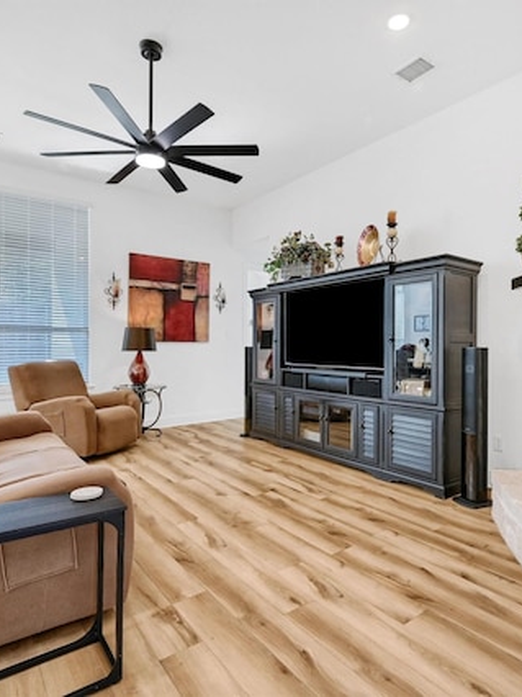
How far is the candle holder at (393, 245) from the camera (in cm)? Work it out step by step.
Edges: (391, 223), (393, 262)
Real size ≈ 34.4 cm
Size in the image = √((393 - 391)² + (262 - 223)²) = 39 px
Focal length ≈ 440 px
Depth = focal length × real size / size in the image = 440 × 34.4 / 39 = 388.1 cm
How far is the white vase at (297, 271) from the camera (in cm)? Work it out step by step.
Edges: (279, 273), (312, 268)
Real size ≈ 34.6 cm
Size in the image = √((312 - 279)² + (273 - 268)²) = 33 px
Depth = focal length × real size / size in the image = 440 × 34.6 / 33 = 461.3 cm
